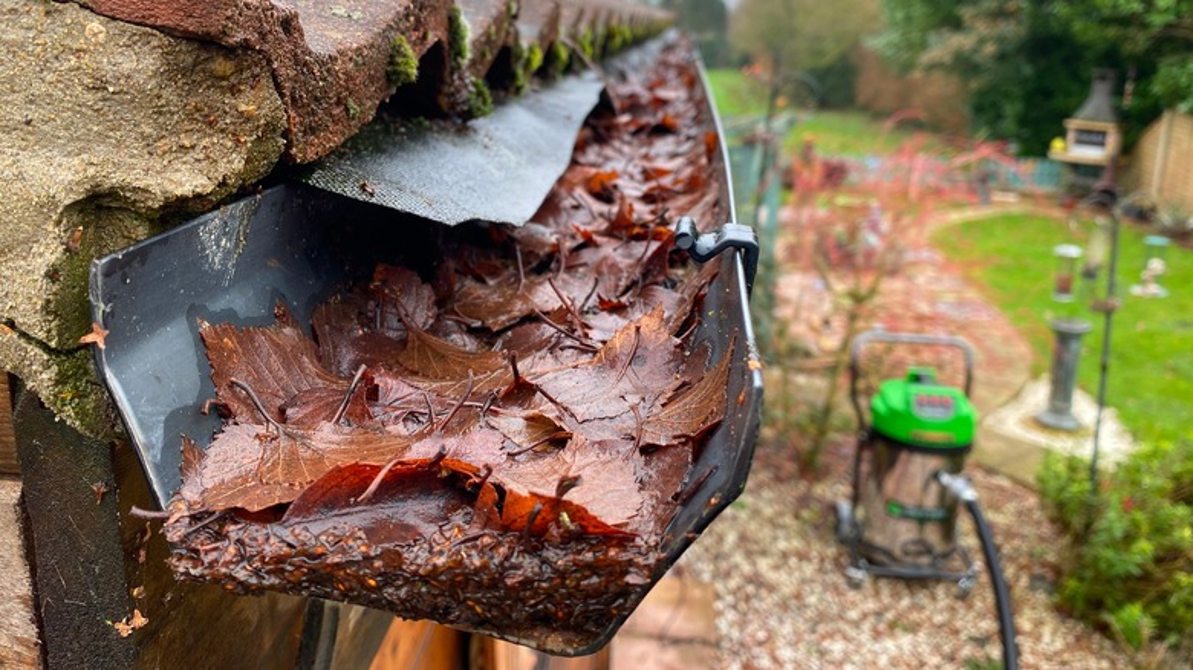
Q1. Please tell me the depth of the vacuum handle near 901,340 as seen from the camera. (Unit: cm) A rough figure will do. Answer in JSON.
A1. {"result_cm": 408}

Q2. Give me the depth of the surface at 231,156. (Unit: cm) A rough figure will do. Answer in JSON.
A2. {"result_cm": 159}

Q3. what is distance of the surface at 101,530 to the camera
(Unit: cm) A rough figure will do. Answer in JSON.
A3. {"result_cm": 165}

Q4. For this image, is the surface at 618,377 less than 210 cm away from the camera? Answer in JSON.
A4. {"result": true}

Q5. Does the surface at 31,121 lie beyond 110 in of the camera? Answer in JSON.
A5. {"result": false}

